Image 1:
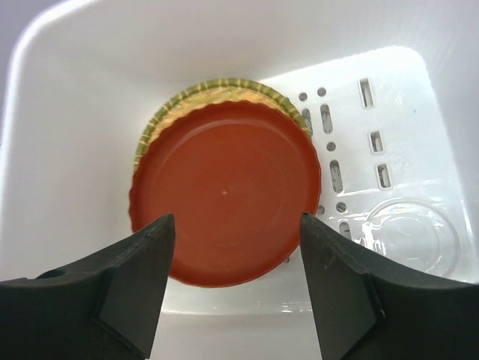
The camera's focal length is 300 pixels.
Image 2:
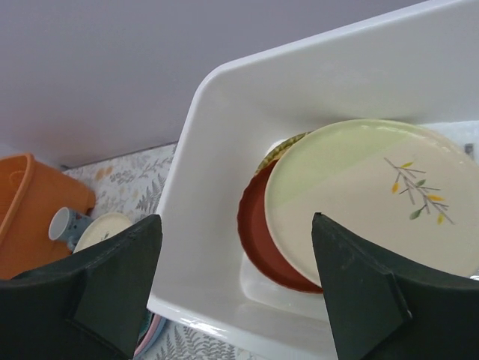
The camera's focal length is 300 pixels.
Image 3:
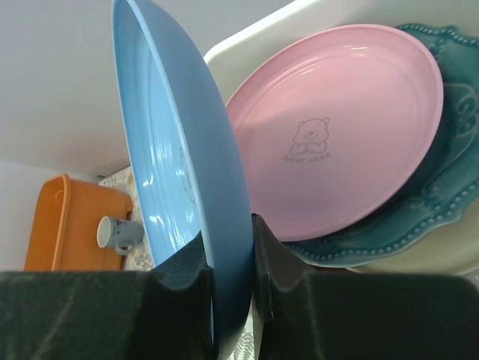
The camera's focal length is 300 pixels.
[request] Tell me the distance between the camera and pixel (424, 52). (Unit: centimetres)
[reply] 19.1 cm.
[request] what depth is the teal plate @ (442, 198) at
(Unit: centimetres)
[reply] 16.2 cm.
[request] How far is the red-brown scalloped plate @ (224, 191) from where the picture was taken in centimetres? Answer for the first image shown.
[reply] 28.3 cm.
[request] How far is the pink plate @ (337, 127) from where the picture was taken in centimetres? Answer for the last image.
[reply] 22.7 cm.
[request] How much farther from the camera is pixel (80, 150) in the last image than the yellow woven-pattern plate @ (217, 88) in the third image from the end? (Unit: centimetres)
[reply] 43.6 cm.
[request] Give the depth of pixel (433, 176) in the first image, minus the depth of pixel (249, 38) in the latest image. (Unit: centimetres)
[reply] -5.1 cm.
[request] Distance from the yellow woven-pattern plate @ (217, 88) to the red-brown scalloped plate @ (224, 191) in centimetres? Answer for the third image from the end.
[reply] 11.4 cm.
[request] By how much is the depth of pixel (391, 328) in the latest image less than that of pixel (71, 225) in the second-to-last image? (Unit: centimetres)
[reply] 55.7 cm.
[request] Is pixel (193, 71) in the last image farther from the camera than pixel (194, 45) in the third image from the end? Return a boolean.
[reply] False
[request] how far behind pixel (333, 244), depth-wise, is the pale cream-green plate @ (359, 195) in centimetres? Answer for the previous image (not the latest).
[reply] 19.7 cm.
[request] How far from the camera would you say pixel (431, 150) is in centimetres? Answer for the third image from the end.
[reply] 24.9 cm.
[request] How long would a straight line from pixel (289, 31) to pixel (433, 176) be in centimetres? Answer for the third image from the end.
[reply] 18.4 cm.
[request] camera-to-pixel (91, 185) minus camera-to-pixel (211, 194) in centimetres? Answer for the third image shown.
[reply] 62.3 cm.
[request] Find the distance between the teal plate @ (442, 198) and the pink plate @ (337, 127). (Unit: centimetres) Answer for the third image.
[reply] 9.1 cm.
